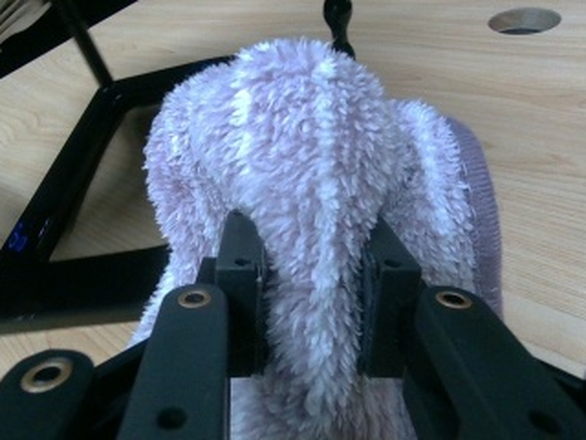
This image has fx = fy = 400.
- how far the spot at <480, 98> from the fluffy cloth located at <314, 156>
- It comes to 23.1 centimetres.
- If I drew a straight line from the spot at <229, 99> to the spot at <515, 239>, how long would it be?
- Estimated: 15.8 centimetres.
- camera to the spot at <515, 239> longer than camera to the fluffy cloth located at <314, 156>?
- Yes
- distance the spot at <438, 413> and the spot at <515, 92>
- It comes to 26.9 centimetres.
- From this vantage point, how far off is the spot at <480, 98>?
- It's roughly 27.5 centimetres from the lens.
